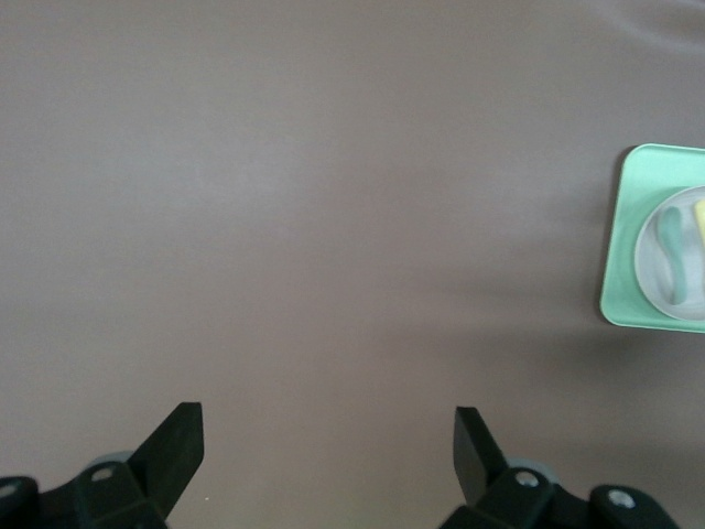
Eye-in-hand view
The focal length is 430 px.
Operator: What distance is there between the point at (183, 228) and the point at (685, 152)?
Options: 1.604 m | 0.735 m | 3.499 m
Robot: 0.735 m
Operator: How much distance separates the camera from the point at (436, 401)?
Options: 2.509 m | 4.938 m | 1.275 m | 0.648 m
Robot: 0.648 m
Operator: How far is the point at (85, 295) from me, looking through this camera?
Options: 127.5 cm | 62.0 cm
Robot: 62.0 cm
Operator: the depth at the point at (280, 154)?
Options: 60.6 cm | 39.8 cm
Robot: 60.6 cm
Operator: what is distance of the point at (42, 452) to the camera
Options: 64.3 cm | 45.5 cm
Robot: 64.3 cm
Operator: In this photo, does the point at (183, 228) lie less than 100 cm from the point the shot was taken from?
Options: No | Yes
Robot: Yes
